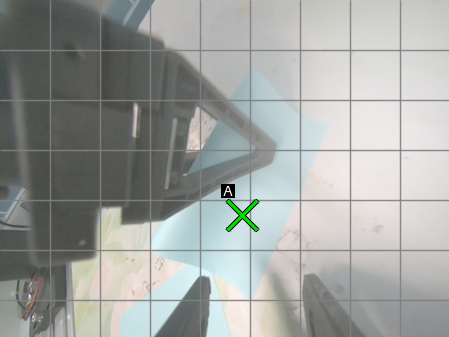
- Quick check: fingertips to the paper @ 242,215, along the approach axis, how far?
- 1.5 inches
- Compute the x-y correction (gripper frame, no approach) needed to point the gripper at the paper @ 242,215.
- 0.3 inches left, 0.4 inches up
